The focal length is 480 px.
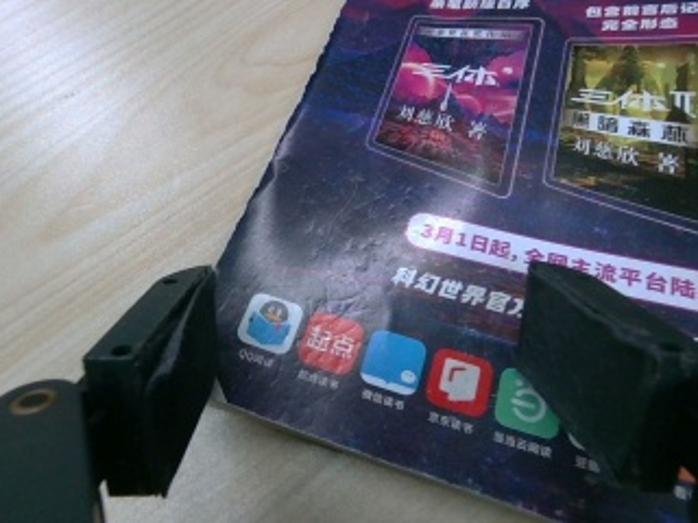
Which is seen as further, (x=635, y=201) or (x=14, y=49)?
(x=14, y=49)

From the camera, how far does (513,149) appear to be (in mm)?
119

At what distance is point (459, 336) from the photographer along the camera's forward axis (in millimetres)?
95

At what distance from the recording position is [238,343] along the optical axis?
98mm

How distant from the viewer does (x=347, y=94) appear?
0.142 metres

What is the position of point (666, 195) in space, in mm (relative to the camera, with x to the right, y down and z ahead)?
(69, -14, 104)

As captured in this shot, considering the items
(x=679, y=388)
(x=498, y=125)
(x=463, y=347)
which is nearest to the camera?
(x=679, y=388)

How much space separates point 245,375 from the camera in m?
0.095

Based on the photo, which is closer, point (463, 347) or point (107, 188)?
point (463, 347)

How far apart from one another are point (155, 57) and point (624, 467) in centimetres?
18.3

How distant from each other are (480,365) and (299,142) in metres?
0.078

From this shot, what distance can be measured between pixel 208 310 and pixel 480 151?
77 mm

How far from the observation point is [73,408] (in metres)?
0.059

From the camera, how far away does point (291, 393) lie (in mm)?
93

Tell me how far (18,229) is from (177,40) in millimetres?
89

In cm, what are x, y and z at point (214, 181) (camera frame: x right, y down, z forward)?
(-4.1, -2.4, 14.2)

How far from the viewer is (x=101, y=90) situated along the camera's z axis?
165 mm
